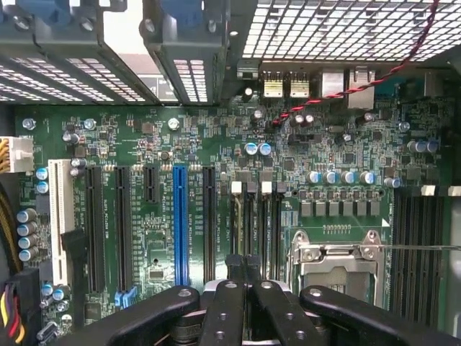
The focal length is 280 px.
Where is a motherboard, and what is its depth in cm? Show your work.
Position in the image: (170, 190)
Edges: (20, 220), (393, 210)
Size in pixels = sqrt((393 - 20)**2 + (220 - 210)**2) = 373 px
Physical size ~ 27.1 cm
Distance from the camera = focal length * physical size / size in pixels = 280 * 27.1 / 373 = 20.3 cm
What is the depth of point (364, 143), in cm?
21.2
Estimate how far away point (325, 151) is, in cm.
21.1
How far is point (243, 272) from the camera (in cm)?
12.9
